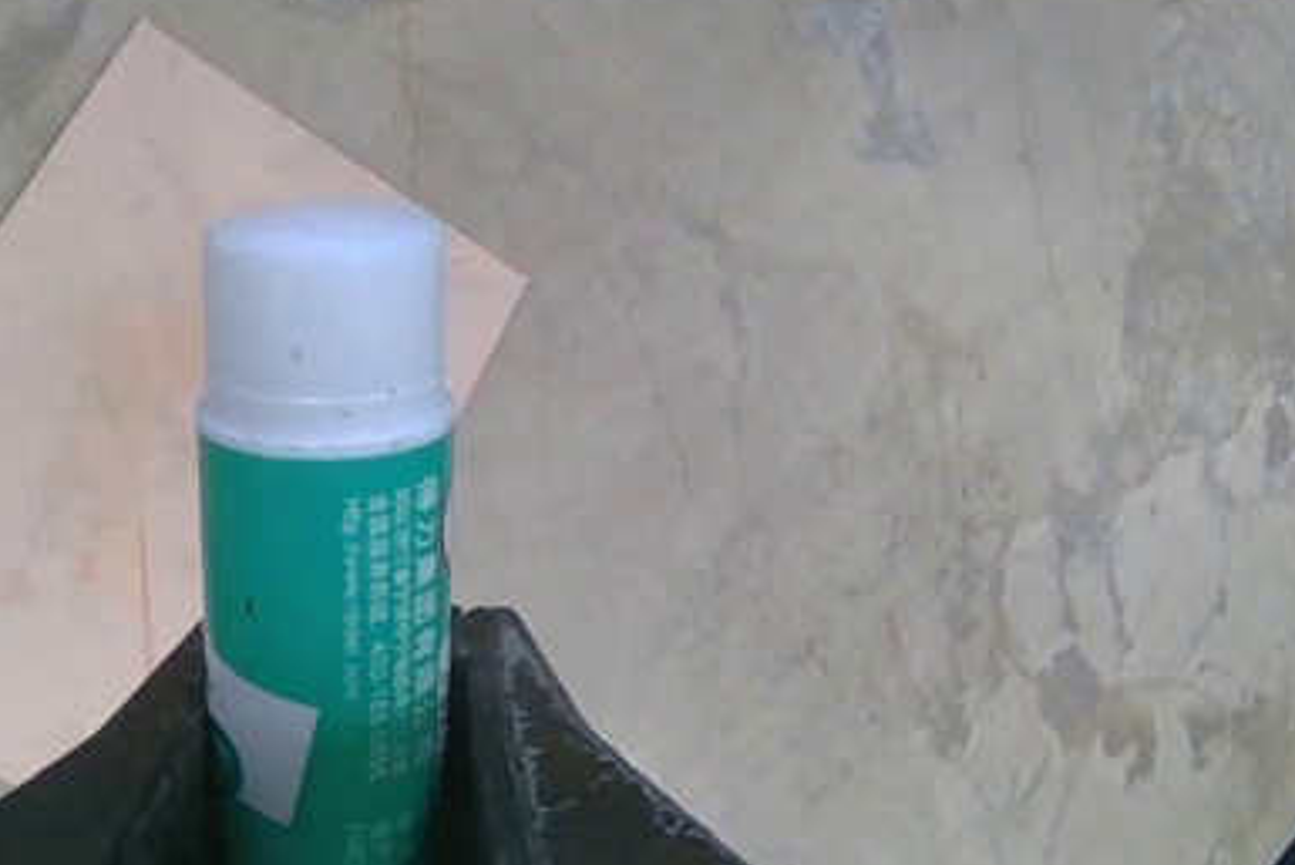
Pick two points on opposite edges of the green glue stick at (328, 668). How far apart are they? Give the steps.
Actual span ≈ 1.8 cm
Edge pixels: (206, 668), (449, 668)
Span in the image = 449 - 206 = 243 px
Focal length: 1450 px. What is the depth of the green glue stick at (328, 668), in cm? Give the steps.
Depth = focal length * actual span / span in the image = 1450 * 1.8 / 243 = 10.7 cm
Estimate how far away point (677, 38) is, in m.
0.40
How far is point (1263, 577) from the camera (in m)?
0.45
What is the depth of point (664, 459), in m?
0.37
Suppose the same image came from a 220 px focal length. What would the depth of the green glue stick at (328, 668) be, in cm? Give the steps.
Depth = focal length * actual span / span in the image = 220 * 1.8 / 243 = 1.6 cm
